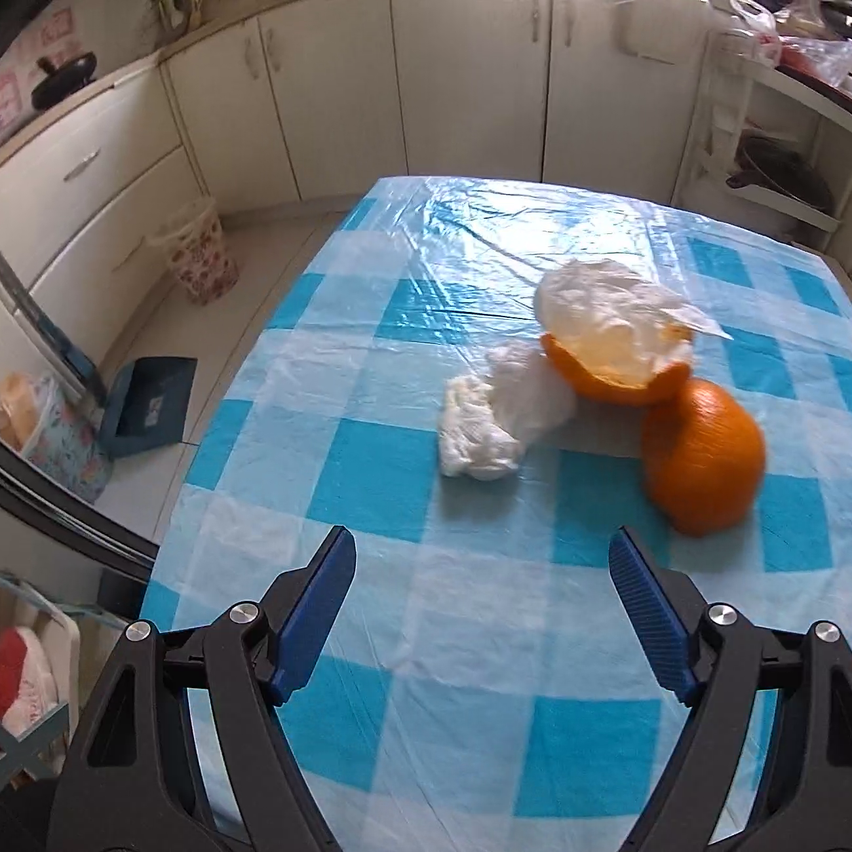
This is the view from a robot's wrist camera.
Between the blue-and-white checked cloth and the white tissue near (x=499, y=412), the one that lies farther from the camera is the white tissue.
The white tissue near (x=499, y=412) has a width of 0.064m.
